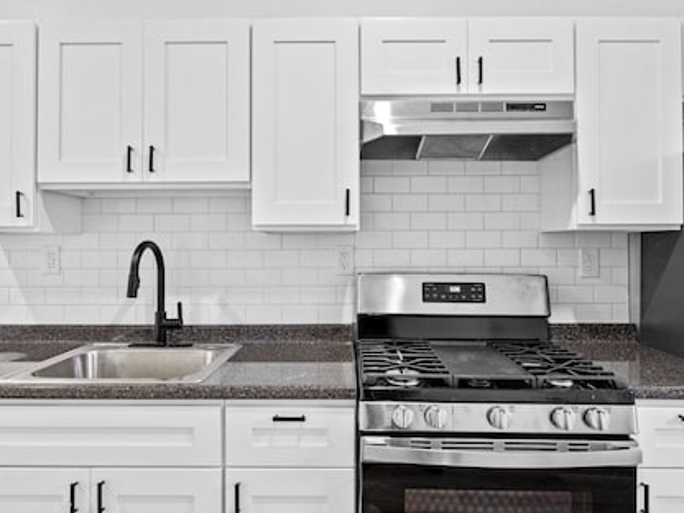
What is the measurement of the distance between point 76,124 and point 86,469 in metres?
1.21

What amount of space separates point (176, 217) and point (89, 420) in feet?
3.41

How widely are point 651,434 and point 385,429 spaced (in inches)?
31.9

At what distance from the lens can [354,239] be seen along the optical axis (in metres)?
2.91

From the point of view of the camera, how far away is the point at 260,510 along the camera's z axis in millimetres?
2083

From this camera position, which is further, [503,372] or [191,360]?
[191,360]

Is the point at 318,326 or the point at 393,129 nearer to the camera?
the point at 393,129

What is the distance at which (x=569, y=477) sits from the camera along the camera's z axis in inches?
77.8

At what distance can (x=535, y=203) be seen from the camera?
2899 millimetres

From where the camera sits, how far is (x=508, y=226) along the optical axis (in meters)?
2.90

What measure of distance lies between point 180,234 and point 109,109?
23.9 inches

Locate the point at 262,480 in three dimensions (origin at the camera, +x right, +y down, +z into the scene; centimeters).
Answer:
(-24, 67, 208)

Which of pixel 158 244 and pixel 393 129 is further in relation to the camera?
pixel 158 244

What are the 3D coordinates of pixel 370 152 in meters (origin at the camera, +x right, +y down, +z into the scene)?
(0.11, -0.41, 2.73)

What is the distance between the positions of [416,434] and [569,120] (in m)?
1.23

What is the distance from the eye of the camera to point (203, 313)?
2.91 m

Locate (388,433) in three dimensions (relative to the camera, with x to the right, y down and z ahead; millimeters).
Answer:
(135, 509, 2024)

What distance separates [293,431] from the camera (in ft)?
6.85

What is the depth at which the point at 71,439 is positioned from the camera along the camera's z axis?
6.89ft

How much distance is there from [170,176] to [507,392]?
1.38 m

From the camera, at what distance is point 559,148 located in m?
2.66
